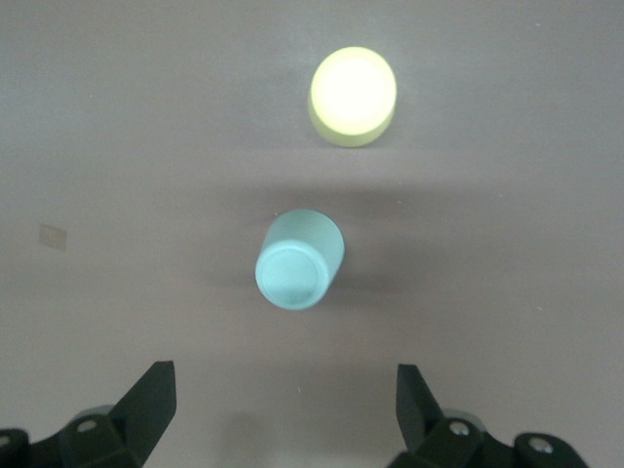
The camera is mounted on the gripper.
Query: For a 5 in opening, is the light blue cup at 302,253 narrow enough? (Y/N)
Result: Y
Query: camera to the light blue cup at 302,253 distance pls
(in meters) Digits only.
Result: 0.274
